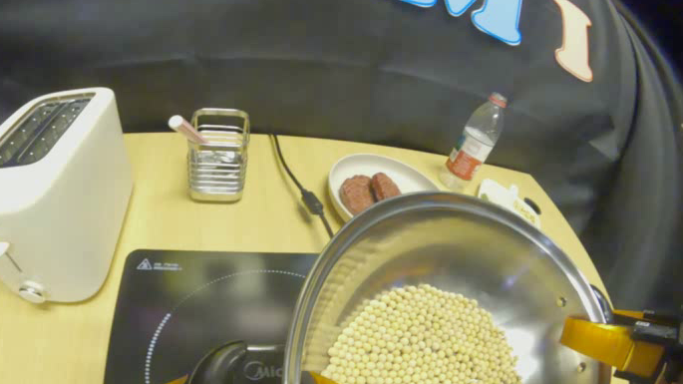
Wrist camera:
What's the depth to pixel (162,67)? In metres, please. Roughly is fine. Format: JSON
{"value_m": 0.43}
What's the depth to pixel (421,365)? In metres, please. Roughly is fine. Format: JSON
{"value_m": 0.20}
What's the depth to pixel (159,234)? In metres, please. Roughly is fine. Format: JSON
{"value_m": 0.34}
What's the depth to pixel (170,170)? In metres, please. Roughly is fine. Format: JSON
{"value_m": 0.44}
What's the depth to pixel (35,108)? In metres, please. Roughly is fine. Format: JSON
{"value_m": 0.23}
